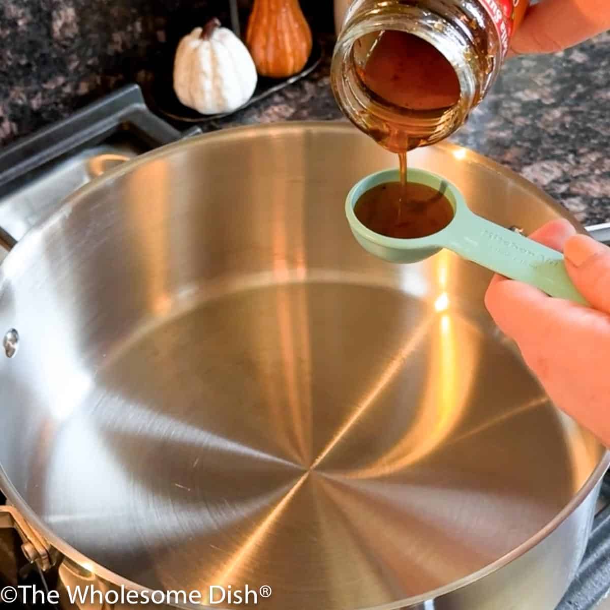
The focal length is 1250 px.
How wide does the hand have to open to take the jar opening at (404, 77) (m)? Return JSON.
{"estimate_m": 0.058}

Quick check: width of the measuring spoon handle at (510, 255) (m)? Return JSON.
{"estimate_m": 0.017}

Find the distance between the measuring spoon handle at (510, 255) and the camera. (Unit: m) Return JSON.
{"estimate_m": 0.467}

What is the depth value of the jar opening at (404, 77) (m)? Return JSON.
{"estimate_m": 0.486}

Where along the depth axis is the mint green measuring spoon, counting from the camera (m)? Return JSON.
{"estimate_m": 0.484}

